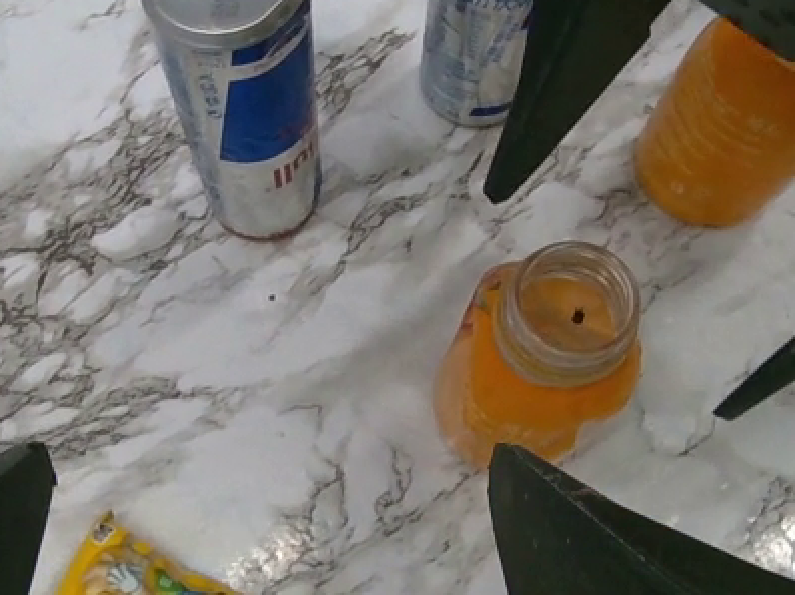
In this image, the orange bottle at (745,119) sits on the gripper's right.
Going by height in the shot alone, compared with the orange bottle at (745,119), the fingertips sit lower.
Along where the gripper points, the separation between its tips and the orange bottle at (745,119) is 164 mm.
